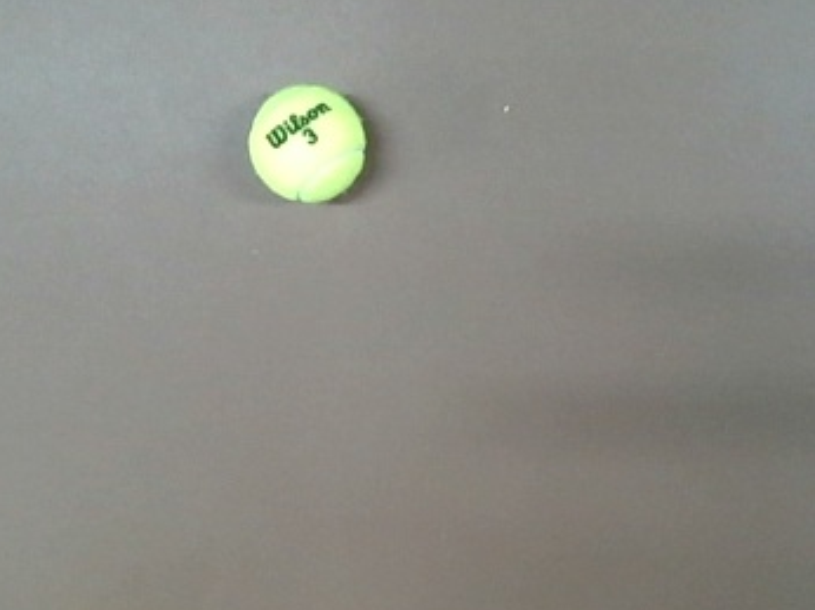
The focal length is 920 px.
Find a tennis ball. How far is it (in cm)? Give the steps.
Pixel: (309, 133)
Edge pixels: (306, 85), (306, 201)
Size in the image = 201 − 85 = 116 px
Real size ≈ 6.5 cm
Depth = focal length × real size ÷ size in the image = 920 × 6.5 ÷ 116 = 51.6 cm
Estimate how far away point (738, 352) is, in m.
0.59
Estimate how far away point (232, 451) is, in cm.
62.6
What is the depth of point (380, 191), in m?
0.58
